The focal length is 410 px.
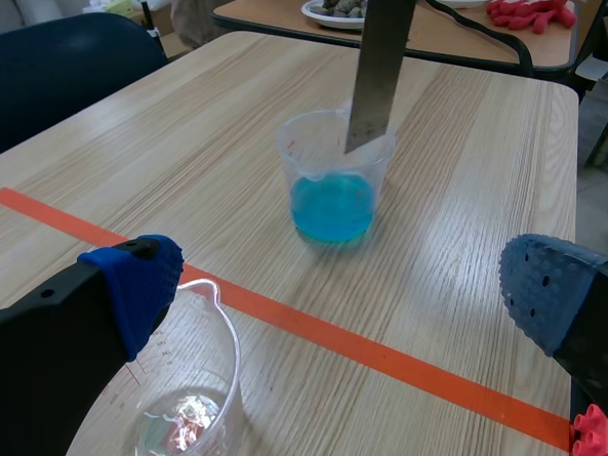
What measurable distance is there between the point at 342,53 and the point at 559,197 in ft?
1.40

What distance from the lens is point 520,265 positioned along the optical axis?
9.7cm

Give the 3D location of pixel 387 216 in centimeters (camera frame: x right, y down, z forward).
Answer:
(7.8, -1.0, 37.8)

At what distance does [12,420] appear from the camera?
6.2 cm

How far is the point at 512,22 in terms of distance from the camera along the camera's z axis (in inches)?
29.10

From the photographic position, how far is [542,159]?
17.39 inches

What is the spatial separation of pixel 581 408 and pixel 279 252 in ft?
0.78

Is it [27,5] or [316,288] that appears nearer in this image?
[316,288]

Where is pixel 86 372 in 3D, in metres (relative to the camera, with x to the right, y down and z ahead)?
(-0.043, 0.029, 0.079)

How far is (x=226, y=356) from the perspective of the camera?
0.27 m

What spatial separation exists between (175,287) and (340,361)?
187 mm

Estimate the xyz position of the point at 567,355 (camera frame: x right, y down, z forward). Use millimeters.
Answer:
(57, 28, 85)

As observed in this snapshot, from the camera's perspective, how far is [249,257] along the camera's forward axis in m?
0.34

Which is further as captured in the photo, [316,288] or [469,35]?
[469,35]

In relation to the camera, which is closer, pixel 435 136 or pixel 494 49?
pixel 435 136

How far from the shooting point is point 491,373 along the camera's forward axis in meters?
0.26

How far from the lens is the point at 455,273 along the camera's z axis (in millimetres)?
325

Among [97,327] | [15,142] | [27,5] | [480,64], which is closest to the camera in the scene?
[97,327]

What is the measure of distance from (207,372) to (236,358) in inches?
3.98

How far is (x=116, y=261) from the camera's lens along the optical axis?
0.09 metres

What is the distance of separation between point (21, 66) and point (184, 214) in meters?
0.39

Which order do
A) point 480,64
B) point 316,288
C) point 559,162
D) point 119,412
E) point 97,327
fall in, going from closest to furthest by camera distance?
point 97,327 → point 119,412 → point 316,288 → point 559,162 → point 480,64

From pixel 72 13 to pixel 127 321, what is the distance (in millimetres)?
2607
